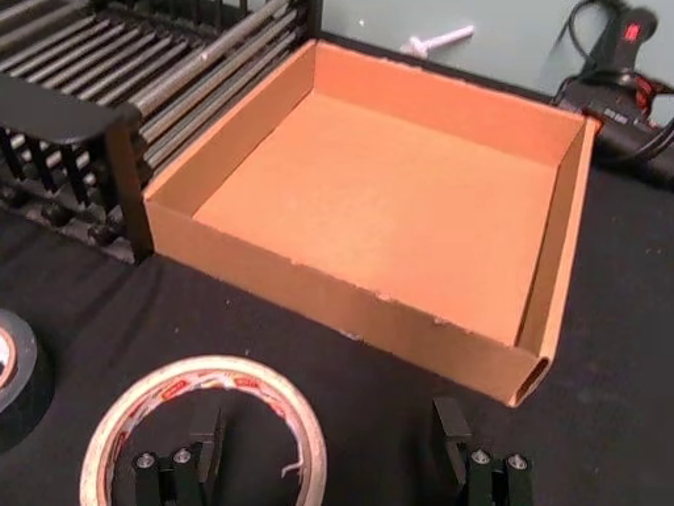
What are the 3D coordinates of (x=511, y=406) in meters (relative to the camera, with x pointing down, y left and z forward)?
(0.069, -0.078, 0.233)

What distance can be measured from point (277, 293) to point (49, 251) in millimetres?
129

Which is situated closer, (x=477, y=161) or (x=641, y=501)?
(x=641, y=501)

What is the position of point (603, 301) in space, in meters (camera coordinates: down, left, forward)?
(0.026, -0.141, 0.281)

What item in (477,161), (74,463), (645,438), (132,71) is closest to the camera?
(74,463)

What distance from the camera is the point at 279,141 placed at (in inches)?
13.90

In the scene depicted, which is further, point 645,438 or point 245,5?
point 245,5

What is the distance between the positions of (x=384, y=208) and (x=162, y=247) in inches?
5.17

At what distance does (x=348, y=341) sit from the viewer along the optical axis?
9.79 inches

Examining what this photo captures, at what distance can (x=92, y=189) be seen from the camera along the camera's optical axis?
0.938ft

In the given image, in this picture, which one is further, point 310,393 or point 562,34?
point 562,34

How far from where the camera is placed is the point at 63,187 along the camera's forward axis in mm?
279

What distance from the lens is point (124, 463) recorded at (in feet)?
0.654

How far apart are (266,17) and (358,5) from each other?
17.2 centimetres

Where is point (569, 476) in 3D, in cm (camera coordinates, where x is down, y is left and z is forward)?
(9.1, -9.5, 21.4)

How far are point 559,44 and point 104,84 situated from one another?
1.139ft

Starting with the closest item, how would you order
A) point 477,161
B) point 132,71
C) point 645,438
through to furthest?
point 645,438
point 477,161
point 132,71

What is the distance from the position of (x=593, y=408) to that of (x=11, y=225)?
0.313 m

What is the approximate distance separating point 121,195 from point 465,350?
168mm

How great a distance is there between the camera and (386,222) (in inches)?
12.08

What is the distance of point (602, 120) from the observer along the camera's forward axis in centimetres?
34.4

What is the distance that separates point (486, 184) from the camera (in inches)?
13.40

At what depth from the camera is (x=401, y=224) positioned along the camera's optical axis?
1.007 ft
